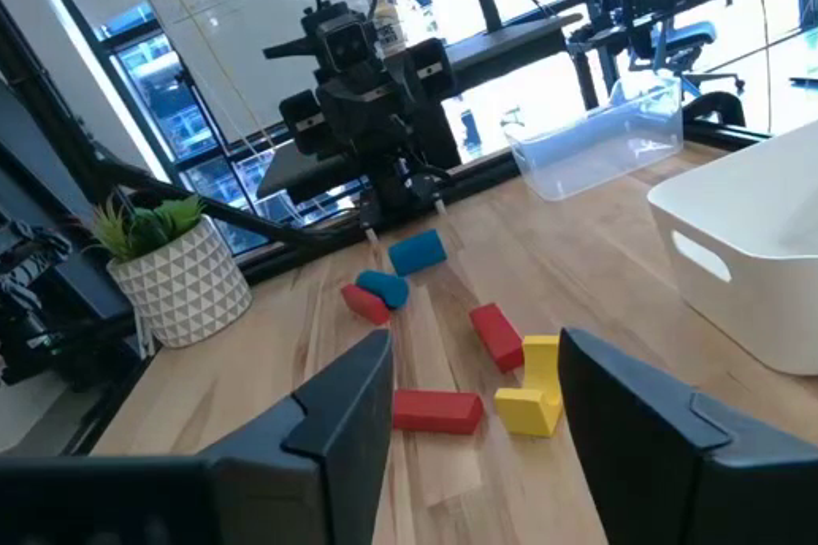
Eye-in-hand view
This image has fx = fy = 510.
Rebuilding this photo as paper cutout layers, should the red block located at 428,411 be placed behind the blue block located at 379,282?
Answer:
no
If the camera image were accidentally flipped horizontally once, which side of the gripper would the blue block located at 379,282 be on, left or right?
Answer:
right
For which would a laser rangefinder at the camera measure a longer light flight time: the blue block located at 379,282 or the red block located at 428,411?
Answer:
the blue block
